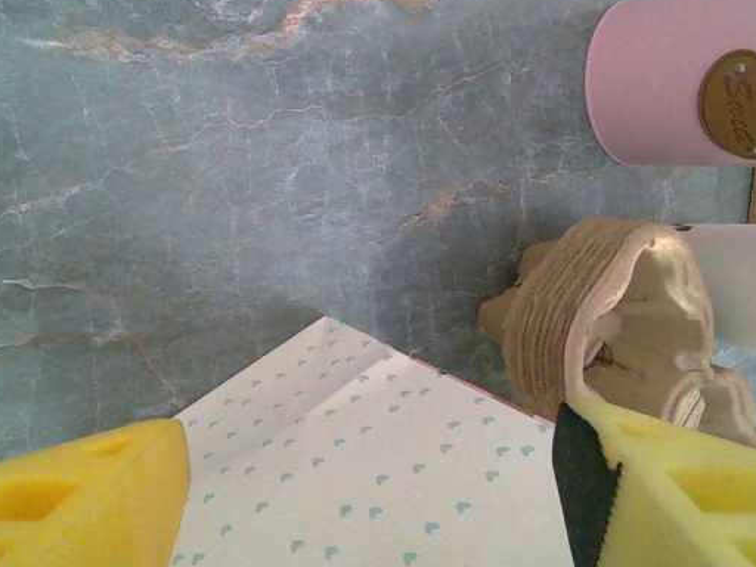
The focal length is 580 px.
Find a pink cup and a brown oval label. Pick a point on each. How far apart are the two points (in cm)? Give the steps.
Pink cup: pixel (699, 73), depth ≈ 28.9 cm
Brown oval label: pixel (741, 102), depth ≈ 27.6 cm
Difference in the image plane ≈ 2.2 cm
Depth difference = 28.9 − 27.6 = 1.3 cm
Total distance = √(difference in the image plane² + depth difference²) = √(2.2² + 1.3²) = 2.6 cm
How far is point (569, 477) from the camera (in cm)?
8.6
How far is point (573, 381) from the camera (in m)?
0.239
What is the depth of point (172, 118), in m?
0.214
